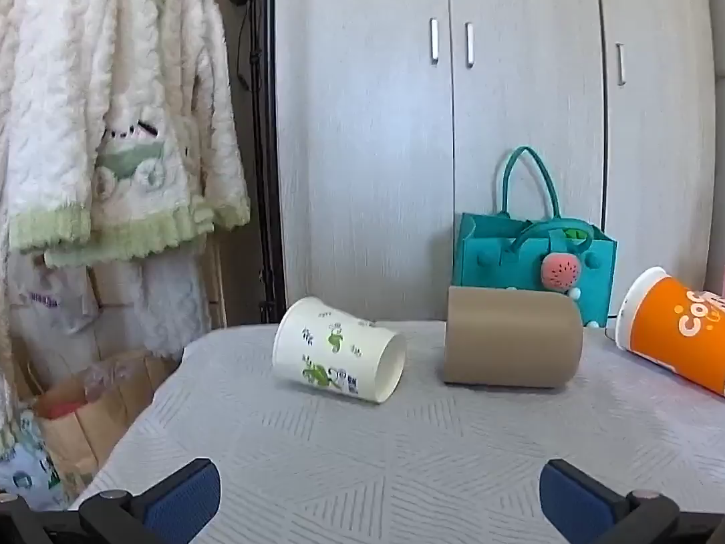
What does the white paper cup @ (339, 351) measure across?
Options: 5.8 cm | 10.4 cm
5.8 cm
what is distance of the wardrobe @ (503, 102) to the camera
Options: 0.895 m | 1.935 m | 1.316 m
0.895 m
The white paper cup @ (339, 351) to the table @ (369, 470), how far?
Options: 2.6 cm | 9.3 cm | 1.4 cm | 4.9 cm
9.3 cm
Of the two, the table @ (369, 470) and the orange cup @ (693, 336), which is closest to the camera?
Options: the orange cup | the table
the table
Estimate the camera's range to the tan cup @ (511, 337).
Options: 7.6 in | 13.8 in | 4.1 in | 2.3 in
13.8 in
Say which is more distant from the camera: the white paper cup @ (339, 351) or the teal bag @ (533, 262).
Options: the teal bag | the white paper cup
the teal bag
